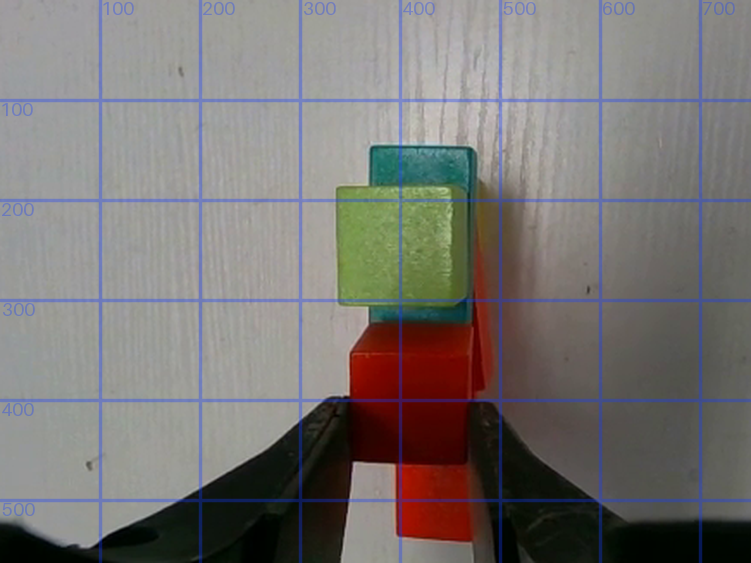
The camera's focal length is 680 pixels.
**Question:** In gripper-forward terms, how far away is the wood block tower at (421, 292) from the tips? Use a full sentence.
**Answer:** The approach depth from the fingertips to the wood block tower at (421, 292) is about 1.6cm.

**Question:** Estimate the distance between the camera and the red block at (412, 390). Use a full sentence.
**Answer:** The z-distance from the camera to the red block at (412, 390) is 14.4cm.

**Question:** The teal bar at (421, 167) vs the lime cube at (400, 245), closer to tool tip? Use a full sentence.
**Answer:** Of the teal bar at (421, 167) and the lime cube at (400, 245), the fingers are closer to the lime cube.

